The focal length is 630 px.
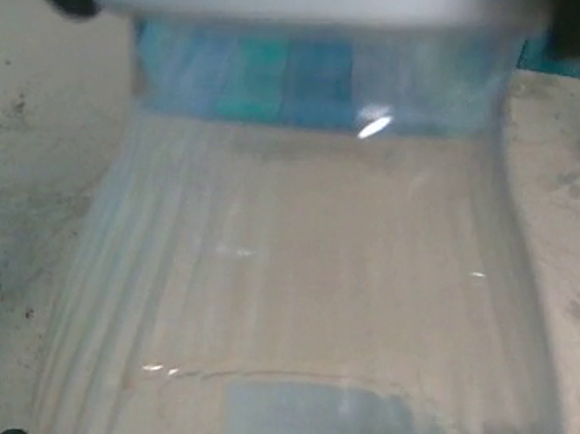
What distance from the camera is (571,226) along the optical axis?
1.229ft

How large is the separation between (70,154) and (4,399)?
0.634ft

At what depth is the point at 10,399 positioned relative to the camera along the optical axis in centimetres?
23.6

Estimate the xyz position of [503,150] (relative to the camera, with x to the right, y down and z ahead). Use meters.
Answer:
(0.146, -0.045, 0.444)

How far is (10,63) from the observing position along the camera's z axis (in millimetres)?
501

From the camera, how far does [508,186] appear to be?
0.40m

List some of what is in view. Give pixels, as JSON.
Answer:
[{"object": "clear bottle", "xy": [302, 386]}]

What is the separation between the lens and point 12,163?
0.38 meters

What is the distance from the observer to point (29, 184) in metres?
0.36

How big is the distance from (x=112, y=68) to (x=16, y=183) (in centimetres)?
18.0

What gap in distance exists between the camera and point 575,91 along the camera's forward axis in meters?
0.55

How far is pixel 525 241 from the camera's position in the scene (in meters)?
0.35

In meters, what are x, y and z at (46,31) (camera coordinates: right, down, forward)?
(-0.222, -0.169, 0.567)
